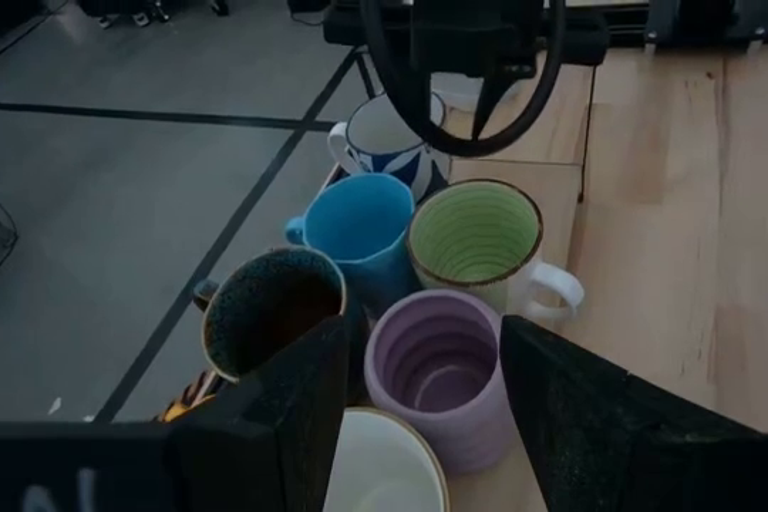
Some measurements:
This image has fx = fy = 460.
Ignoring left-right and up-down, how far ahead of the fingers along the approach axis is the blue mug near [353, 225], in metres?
The blue mug near [353, 225]: 0.27 m.

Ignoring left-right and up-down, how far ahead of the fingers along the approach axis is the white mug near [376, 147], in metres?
The white mug near [376, 147]: 0.28 m.

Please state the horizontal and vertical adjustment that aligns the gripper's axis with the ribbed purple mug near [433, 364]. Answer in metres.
To center the ribbed purple mug near [433, 364] on the tool axis, the gripper moves 0.02 m right and 0.12 m down.

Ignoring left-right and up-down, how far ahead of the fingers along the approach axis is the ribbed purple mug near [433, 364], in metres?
The ribbed purple mug near [433, 364]: 0.18 m.

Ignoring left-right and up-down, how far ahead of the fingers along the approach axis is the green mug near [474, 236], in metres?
The green mug near [474, 236]: 0.22 m.

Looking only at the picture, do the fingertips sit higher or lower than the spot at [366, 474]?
The fingertips are higher in the picture.

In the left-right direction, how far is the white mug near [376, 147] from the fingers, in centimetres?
Roughly 2 cm left for the white mug near [376, 147].

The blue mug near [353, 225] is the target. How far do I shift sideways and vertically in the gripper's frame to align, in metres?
In the end effector's frame, pointing the fingers straight at the blue mug near [353, 225] calls for a shift of 0.04 m left and 0.05 m down.

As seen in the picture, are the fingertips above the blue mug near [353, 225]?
No.

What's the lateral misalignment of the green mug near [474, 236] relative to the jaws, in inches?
Just about 2 in right.

